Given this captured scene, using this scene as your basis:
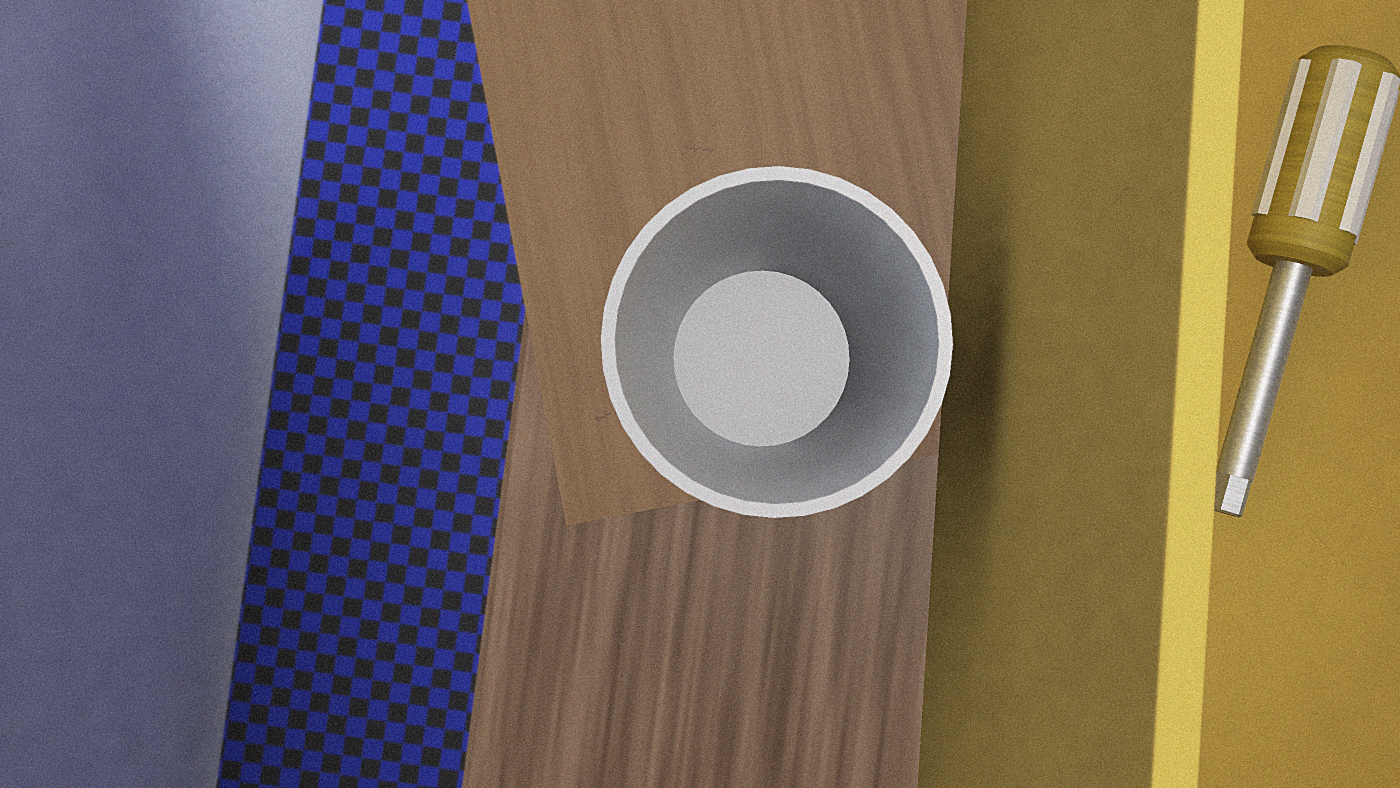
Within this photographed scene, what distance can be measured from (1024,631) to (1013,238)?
0.294ft

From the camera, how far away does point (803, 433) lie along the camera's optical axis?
443mm

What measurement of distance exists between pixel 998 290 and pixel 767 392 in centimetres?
9.1

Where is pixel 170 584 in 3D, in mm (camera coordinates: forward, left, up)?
(1045, 340, -122)

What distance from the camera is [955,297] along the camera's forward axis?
0.435 meters

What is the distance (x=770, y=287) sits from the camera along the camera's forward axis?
0.444m

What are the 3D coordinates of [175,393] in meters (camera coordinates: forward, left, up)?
(1.005, 0.324, 0.000)

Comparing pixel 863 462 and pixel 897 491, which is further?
pixel 897 491

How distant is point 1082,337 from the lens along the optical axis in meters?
0.286

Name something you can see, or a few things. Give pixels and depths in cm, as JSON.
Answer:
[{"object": "screwdriver", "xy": [1305, 225], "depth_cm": 41.9}]

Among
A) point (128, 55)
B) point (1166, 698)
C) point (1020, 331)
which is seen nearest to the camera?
point (1166, 698)

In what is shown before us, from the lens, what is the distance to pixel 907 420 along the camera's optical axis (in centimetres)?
36.5

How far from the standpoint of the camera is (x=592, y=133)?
44.9 cm

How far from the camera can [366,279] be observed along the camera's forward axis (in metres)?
1.225

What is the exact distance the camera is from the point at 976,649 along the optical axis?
369 mm

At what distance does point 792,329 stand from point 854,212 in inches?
3.25

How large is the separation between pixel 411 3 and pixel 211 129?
0.271 metres

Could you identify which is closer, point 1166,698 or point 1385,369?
point 1166,698
